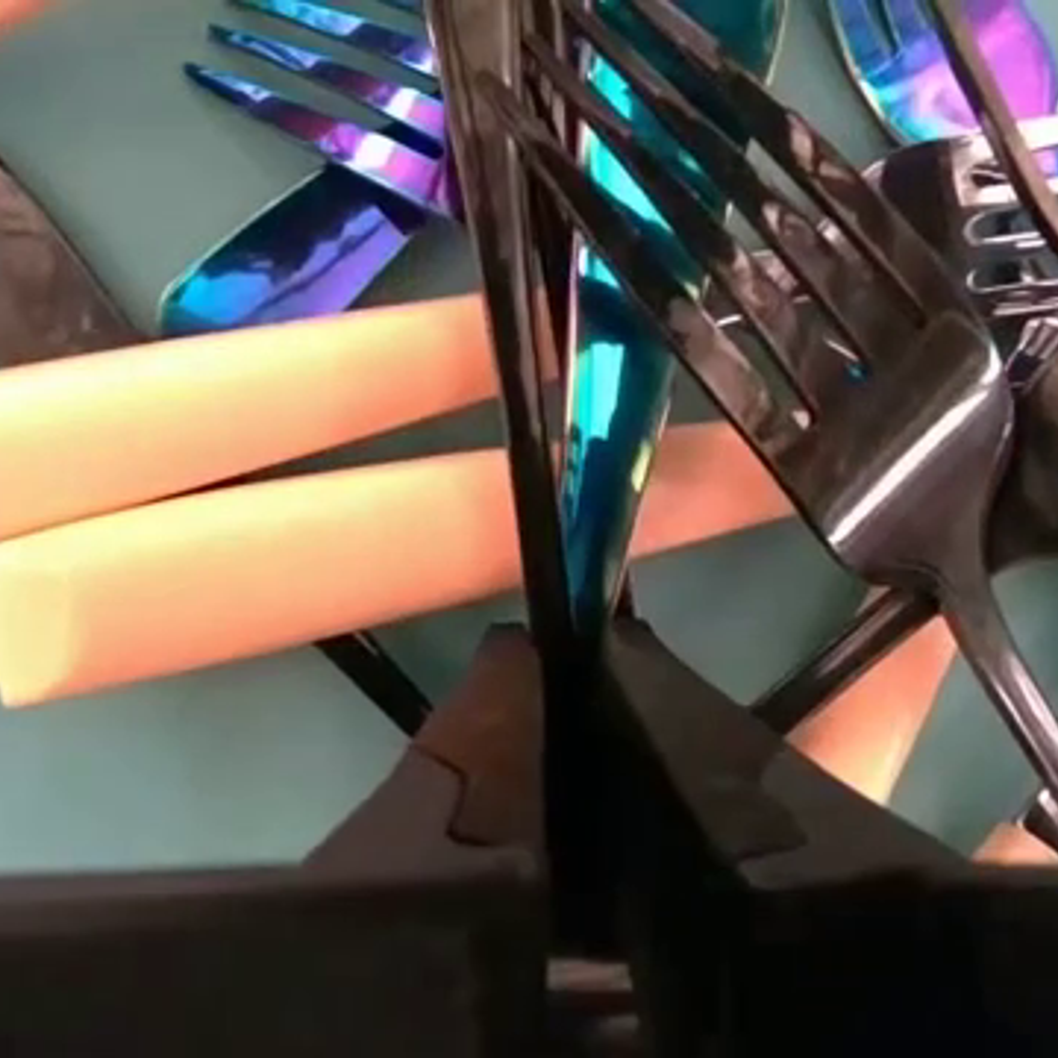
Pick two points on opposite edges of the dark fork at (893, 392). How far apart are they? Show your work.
Physical size ≈ 2.5 cm
Edge pixels: (786, 487), (976, 320)
Size in pixels = √((976 − 786)² + (487 − 320)²) = 253 px
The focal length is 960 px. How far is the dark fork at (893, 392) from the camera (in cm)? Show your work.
Distance from the camera = focal length × physical size / size in pixels = 960 × 2.5 / 253 = 9.5 cm
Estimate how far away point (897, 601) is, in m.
0.115
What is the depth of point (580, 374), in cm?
9.7
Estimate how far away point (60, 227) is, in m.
0.110
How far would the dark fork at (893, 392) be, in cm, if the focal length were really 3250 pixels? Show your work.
Distance from the camera = focal length × physical size / size in pixels = 3250 × 2.5 / 253 = 32.1 cm
